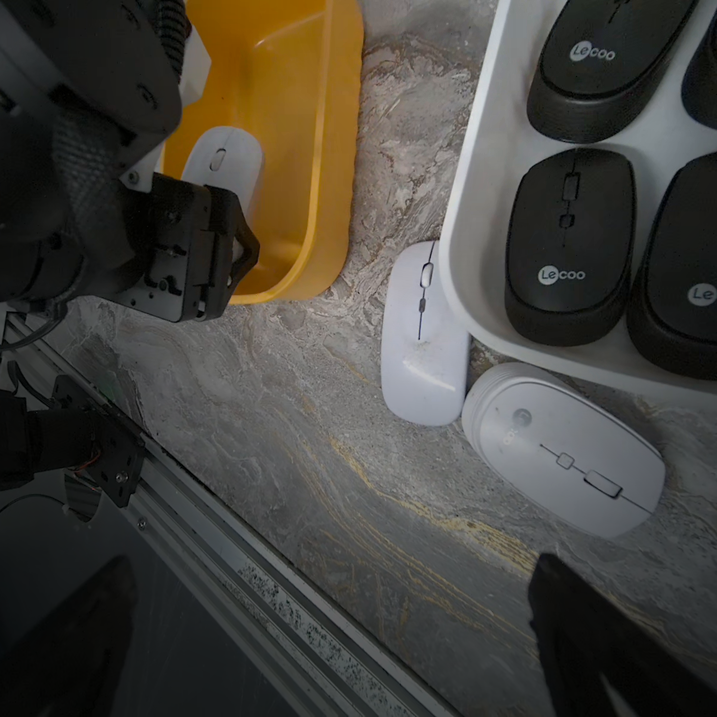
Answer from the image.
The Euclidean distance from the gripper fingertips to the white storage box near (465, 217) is 173 millimetres.
